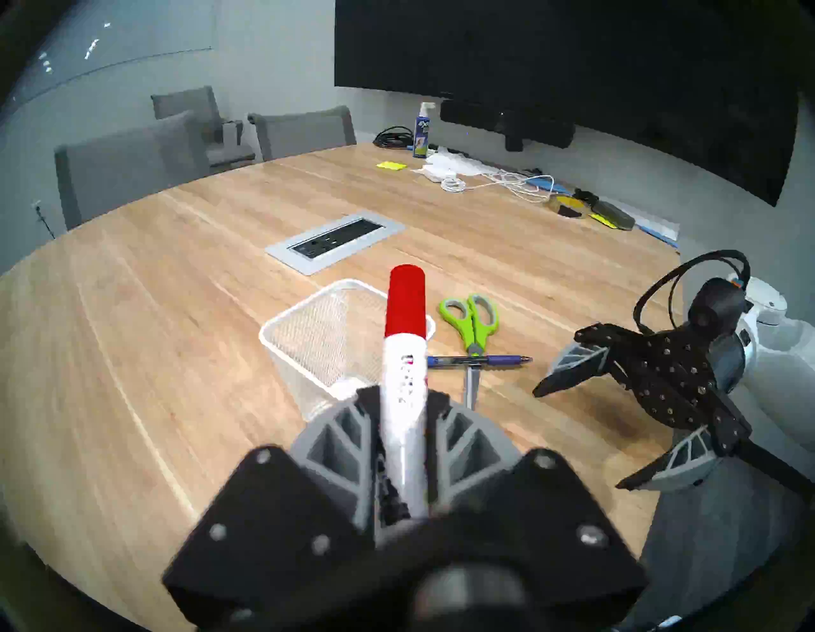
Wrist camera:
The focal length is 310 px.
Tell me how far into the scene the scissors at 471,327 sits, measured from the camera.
About 381 mm from the camera.

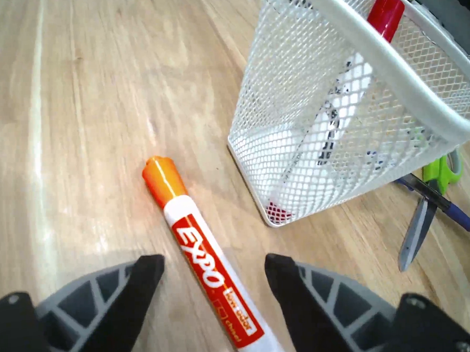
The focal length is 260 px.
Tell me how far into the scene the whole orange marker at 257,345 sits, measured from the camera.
About 104 mm from the camera.

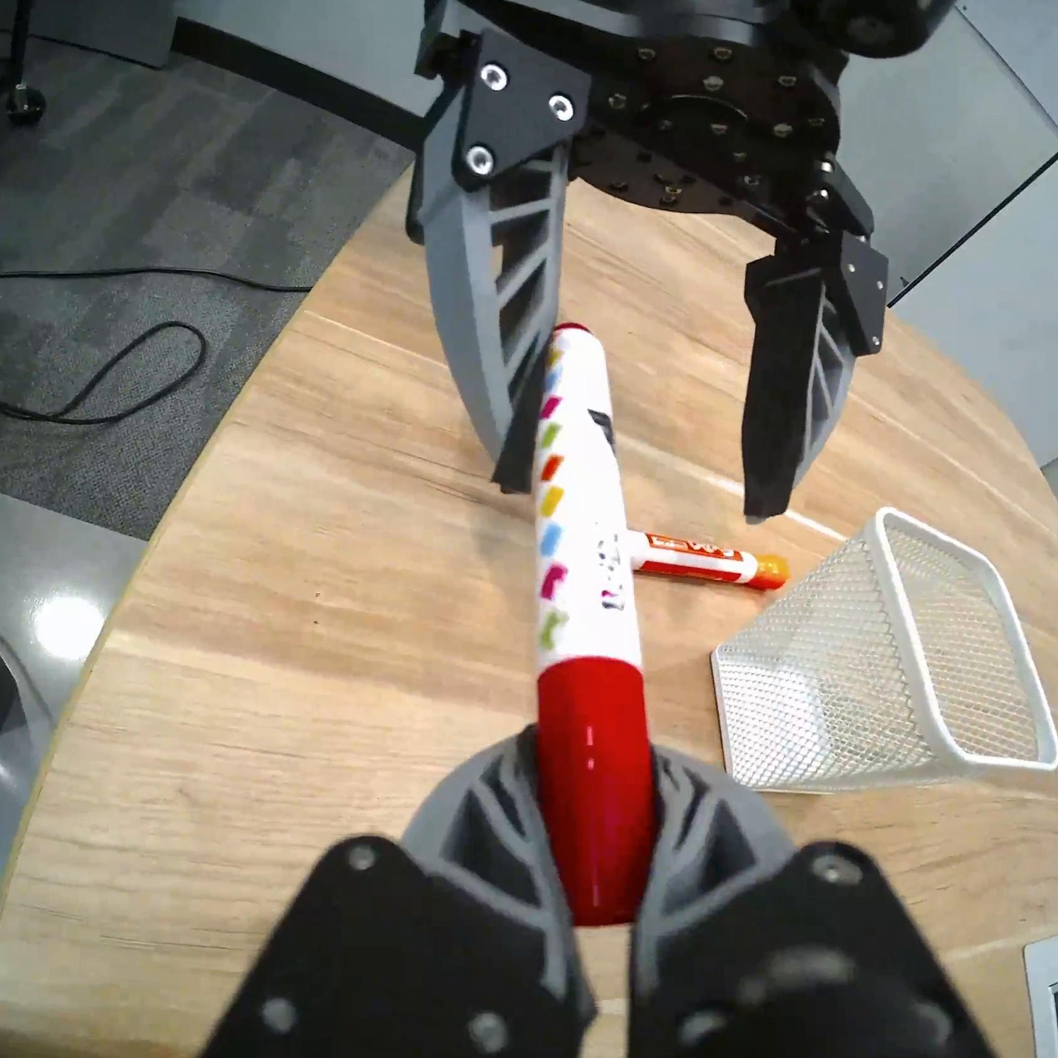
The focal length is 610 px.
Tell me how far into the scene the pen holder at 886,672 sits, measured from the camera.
About 199 mm from the camera.

